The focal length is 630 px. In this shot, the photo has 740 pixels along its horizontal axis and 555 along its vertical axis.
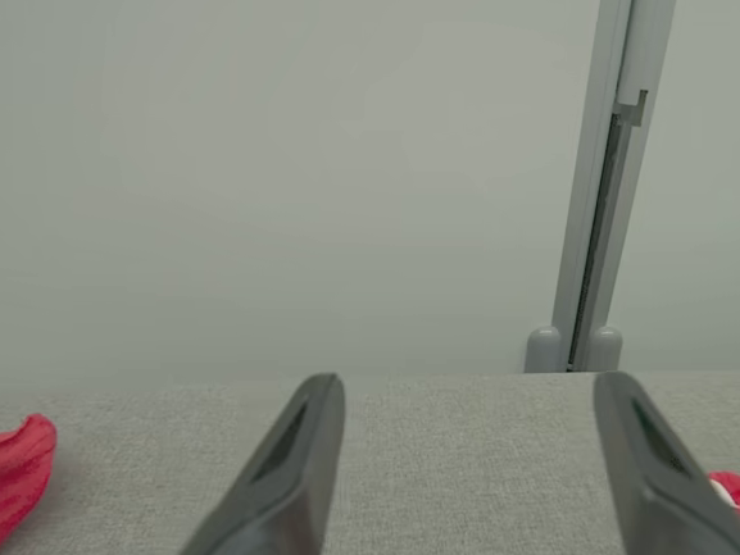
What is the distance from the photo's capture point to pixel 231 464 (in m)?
0.308

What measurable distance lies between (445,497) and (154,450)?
0.147 meters

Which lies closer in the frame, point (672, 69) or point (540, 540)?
point (540, 540)

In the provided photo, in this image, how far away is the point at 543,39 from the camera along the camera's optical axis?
58.9 centimetres

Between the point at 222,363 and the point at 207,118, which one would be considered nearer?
the point at 207,118

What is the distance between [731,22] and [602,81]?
13.4 centimetres

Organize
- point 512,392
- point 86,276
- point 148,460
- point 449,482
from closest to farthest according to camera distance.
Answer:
point 449,482 < point 148,460 < point 512,392 < point 86,276

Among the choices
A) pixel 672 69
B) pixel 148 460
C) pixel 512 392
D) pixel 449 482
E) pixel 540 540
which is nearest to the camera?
pixel 540 540

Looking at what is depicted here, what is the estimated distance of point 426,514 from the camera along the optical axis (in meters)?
0.264

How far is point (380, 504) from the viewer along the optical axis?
0.273m

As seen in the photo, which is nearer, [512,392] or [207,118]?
[512,392]

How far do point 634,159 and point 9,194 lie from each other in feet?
1.986

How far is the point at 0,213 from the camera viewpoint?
0.663 m

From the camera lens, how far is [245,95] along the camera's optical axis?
61.6 centimetres

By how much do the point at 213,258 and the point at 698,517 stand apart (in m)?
0.644

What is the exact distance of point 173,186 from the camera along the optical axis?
2.133 feet

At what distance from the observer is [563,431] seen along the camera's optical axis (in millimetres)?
322

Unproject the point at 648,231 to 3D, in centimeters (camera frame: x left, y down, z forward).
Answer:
(-30.6, -5.3, 66.0)

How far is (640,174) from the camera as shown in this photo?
0.636m

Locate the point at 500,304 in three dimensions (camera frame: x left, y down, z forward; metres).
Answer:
(-0.148, 0.030, 0.697)

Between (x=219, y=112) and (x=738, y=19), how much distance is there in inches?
19.46

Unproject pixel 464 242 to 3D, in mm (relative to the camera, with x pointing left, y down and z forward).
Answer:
(-102, -37, 669)

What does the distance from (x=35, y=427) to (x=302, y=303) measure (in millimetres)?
429
